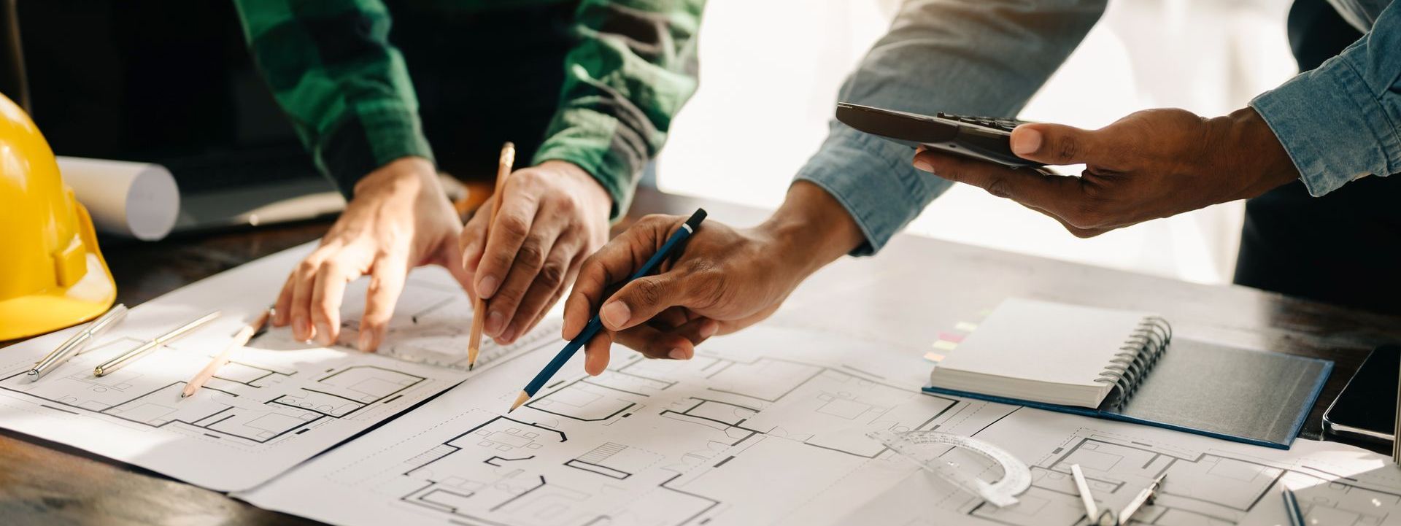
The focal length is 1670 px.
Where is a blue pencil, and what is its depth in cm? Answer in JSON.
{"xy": [600, 323], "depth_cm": 106.4}
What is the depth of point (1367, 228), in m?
1.36
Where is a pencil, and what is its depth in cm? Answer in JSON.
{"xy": [487, 236], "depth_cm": 118.9}
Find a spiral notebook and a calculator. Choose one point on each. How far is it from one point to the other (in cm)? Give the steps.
Spiral notebook: pixel (1129, 373), depth ≈ 106.9 cm
Calculator: pixel (939, 132), depth ≈ 99.3 cm
Offset across the image ≈ 19.9 cm
Depth offset = 106.9 − 99.3 = 7.6 cm
Distance = √(offset across the image² + depth offset²) = √(19.9² + 7.6²) = 21.3 cm
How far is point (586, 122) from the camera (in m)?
1.36
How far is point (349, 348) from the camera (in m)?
1.15
